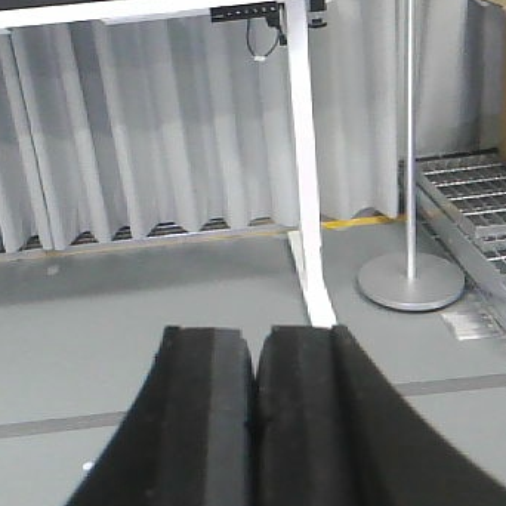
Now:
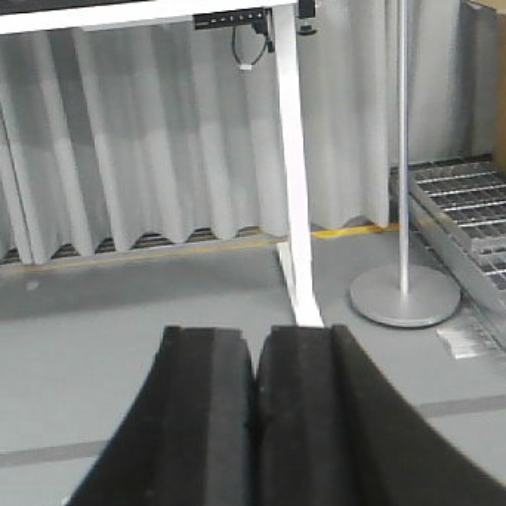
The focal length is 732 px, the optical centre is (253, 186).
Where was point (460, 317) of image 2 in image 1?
[465, 302]
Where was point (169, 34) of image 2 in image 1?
[185, 28]
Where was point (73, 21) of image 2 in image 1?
[95, 14]
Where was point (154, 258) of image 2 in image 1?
[169, 245]
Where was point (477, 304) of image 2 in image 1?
[480, 289]
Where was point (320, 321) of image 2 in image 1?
[329, 308]
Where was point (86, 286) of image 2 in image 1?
[104, 271]
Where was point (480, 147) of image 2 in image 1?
[486, 140]
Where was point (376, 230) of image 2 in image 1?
[385, 220]
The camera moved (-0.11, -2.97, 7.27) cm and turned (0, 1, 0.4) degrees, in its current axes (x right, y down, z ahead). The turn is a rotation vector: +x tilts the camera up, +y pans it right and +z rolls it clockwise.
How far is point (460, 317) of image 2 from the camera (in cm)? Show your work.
In image 1: (465, 302)
Lens distortion: small
Corrected for the turn = (465, 302) rotated by (0, -1, -0.4) degrees = (452, 300)
Parallax in y = 300 - 317 = -17 px
Pixels from centre = 300 - 186 = 114 px
Depth = (focal length · move down - pixels from centre · move ahead) / parallax = (732 · (-2.97) - 114 · 7.27) / (-17) = (-2174.04 - 828.78) / (-17) = -3002.82 / (-17) = 176.6 cm
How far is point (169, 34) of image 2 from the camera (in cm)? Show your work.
In image 1: (185, 28)
Lens distortion: small
Corrected for the turn = (185, 28) rotated by (0, -1, -0.4) degrees = (171, 28)
Parallax in y = 28 - 34 = -6 px, too small to triangulate
Depth by eye ≈ 199.2 cm
